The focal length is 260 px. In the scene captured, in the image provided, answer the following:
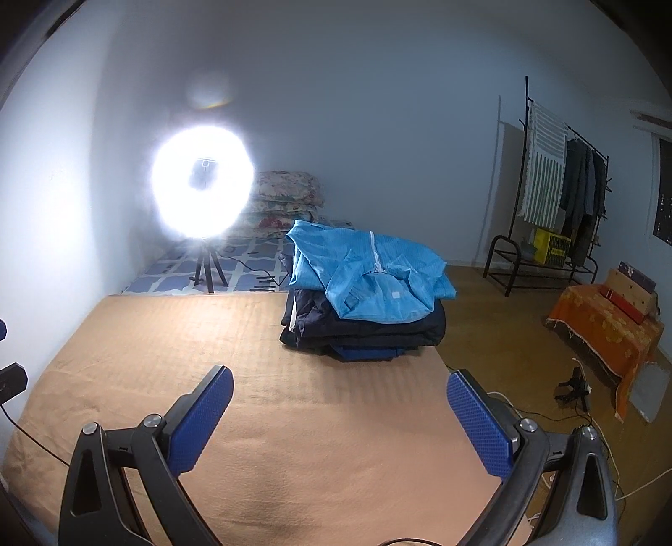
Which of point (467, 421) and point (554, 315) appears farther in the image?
point (554, 315)

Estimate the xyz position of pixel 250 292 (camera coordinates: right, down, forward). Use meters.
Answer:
(-0.261, 0.011, 0.764)

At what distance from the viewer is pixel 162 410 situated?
14.50 inches

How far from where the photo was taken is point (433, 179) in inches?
65.82

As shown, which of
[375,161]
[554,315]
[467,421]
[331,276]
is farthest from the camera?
[375,161]

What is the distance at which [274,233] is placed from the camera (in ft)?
4.224

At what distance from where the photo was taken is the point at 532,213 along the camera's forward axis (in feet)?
5.187

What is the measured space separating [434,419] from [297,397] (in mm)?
254

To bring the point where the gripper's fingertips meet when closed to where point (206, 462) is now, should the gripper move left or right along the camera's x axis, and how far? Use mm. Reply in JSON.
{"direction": "left", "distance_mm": 200}

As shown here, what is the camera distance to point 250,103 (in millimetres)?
1263

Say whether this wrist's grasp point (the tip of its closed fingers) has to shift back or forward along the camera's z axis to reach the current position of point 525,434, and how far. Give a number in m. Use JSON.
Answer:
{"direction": "back", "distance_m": 0.066}

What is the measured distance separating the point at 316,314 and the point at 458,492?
0.394 meters

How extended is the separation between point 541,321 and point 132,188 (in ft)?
7.492

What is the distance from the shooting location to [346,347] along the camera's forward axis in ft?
1.645

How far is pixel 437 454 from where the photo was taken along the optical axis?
13.44 inches

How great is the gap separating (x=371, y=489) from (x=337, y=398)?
0.610 feet

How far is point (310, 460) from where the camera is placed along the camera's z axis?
332 millimetres

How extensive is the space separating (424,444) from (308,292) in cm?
34.6

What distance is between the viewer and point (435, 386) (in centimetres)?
47.6

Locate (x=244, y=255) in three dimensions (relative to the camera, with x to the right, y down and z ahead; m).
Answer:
(-0.381, -0.140, 1.031)

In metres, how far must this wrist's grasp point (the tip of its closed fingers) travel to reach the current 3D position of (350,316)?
0.284

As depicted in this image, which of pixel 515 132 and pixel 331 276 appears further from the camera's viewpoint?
pixel 515 132

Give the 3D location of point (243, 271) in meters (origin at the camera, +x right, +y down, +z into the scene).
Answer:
(-0.336, -0.064, 0.904)

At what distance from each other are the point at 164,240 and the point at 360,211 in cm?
125.4

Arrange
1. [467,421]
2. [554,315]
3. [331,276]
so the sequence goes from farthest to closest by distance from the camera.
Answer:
[554,315], [331,276], [467,421]

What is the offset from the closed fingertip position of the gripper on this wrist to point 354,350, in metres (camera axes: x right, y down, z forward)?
(0.037, 0.086, 0.380)

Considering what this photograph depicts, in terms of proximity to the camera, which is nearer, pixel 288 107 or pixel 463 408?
pixel 463 408
